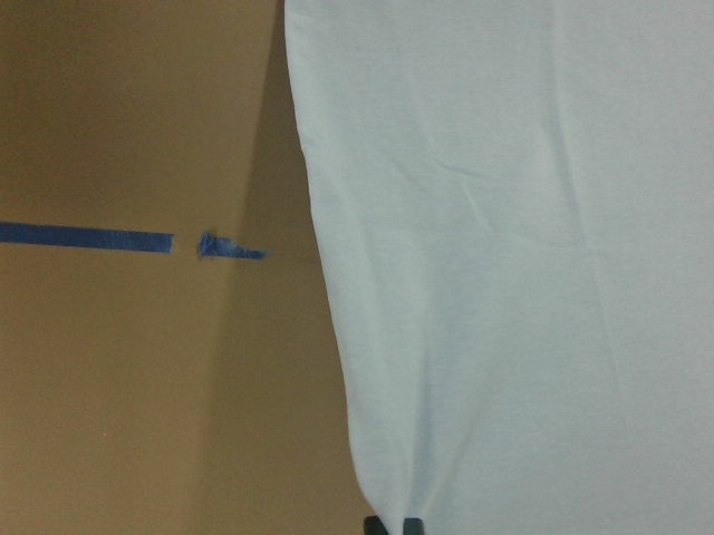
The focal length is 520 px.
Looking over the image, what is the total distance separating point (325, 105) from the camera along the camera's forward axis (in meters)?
0.262

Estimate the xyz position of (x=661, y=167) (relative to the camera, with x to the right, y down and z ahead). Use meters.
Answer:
(0.167, -0.057, 0.285)

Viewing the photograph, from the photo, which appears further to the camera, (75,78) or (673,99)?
(673,99)

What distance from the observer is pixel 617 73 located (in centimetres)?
27.7

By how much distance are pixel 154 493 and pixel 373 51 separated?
257 millimetres

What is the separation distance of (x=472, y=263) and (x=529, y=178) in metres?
0.055

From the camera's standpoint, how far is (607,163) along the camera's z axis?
0.281 metres

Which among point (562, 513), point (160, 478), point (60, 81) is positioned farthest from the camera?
point (562, 513)

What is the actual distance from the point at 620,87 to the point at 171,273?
0.257m

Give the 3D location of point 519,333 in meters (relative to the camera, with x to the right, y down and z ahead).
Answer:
(0.088, 0.035, 0.283)

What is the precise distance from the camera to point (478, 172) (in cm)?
27.3

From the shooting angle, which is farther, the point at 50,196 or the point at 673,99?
the point at 673,99

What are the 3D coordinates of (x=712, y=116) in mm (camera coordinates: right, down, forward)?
(196, -85, 284)

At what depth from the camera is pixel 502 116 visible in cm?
27.2

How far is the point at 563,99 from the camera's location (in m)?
0.275

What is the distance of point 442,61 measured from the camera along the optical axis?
0.267 metres

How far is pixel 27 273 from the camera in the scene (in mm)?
257

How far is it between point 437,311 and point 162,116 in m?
0.169

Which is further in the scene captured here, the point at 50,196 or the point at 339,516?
the point at 339,516

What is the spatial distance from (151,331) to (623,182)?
0.264 m

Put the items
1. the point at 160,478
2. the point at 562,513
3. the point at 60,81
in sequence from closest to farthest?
the point at 60,81
the point at 160,478
the point at 562,513

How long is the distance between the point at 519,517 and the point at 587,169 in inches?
7.77

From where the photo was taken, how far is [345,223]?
26.0 cm
